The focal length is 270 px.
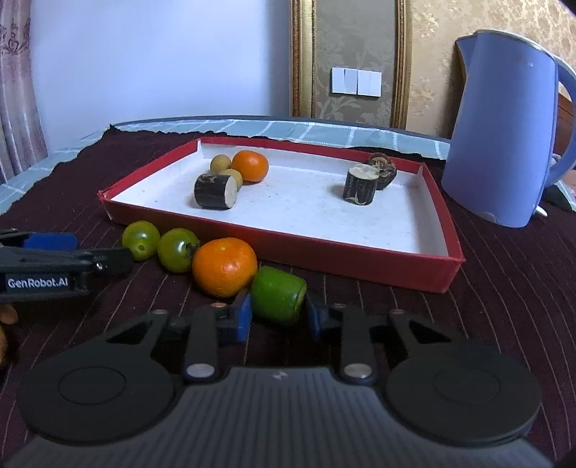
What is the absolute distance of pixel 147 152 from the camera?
44.3cm

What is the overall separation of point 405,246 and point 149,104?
1.077m

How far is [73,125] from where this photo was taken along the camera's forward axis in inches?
36.48

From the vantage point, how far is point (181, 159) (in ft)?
1.126

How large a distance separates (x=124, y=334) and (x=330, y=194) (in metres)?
0.251

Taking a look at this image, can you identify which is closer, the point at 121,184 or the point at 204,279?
the point at 204,279

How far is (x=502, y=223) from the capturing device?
0.243 m

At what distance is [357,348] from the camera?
0.220 ft

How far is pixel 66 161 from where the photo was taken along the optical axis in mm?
478

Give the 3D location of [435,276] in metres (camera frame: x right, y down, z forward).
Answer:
(0.106, 0.032, 0.159)

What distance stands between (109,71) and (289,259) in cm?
117.0

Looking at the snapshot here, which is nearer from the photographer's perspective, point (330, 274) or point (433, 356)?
point (433, 356)

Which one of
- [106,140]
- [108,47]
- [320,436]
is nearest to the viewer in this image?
[320,436]

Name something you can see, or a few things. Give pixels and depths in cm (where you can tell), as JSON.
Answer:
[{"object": "red tray", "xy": [345, 257], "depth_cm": 17.4}, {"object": "blue kettle", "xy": [503, 126]}]

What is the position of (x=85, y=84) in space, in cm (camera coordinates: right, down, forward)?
(-86.6, -64.5, 82.5)

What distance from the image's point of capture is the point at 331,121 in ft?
1.866

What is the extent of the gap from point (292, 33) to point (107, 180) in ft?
2.335

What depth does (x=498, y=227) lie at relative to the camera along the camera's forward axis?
9.45 inches
